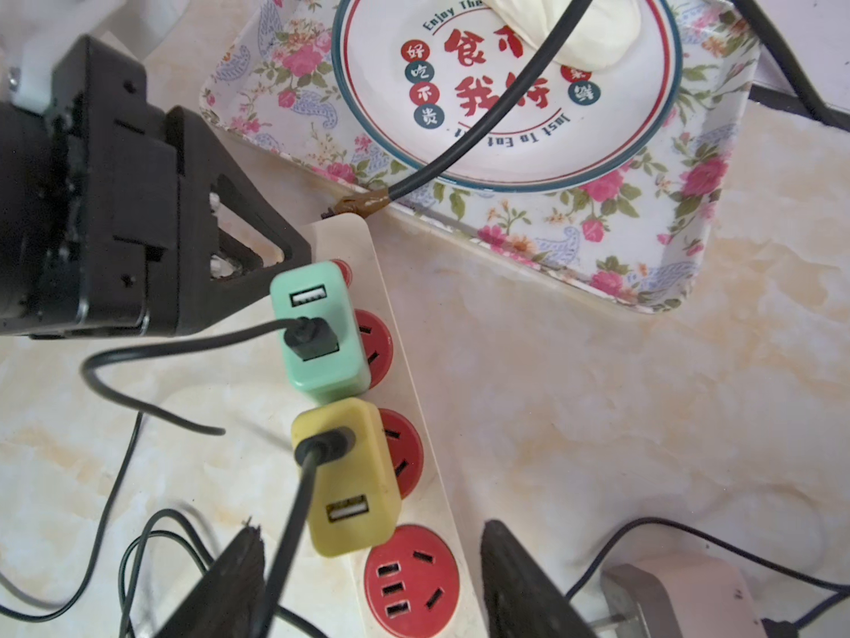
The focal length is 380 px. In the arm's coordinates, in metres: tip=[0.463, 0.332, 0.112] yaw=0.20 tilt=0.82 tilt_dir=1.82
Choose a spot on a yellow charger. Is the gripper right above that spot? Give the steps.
Yellow charger: pixel (348, 473)
Spot straight below the gripper: (377, 539)
Offset right in the picture: about -0.009 m
Offset up in the picture: about 0.016 m
Picture right, in the arm's axes = (cos(yaw), sin(yaw)) = (cos(0.20), sin(0.20)) = (0.980, 0.199)
Picture up, in the arm's axes = (-sin(yaw), cos(yaw)) = (-0.199, 0.980)
Move = offset right * picture right + offset up * picture up = -0.009 * (0.980, 0.199) + 0.016 * (-0.199, 0.980) = (-0.012, 0.014) m
Goal = tip + move = (0.463, 0.332) + (-0.012, 0.014) = (0.451, 0.346) m
Distance to move = sqrt((-0.012)^2 + 0.014^2) = 0.018 m
Lined up (within 0.02 m)? 0.018 < 0.02, so yes
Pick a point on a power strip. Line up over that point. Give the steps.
Power strip: pixel (345, 235)
Spot straight below the gripper: (377, 539)
Offset right in the picture: about -0.019 m
Offset up in the picture: about 0.124 m
Picture right, in the arm's axes = (cos(yaw), sin(yaw)) = (cos(0.20), sin(0.20)) = (0.980, 0.199)
Picture up, in the arm's axes = (-sin(yaw), cos(yaw)) = (-0.199, 0.980)
Move = offset right * picture right + offset up * picture up = -0.019 * (0.980, 0.199) + 0.124 * (-0.199, 0.980) = (-0.043, 0.118) m
Goal = tip + move = (0.463, 0.332) + (-0.043, 0.118) = (0.420, 0.450) m
Distance to move = sqrt((-0.043)^2 + 0.118^2) = 0.126 m
Lined up to begin with (within 0.02 m)? 0.126 >= 0.02, so no
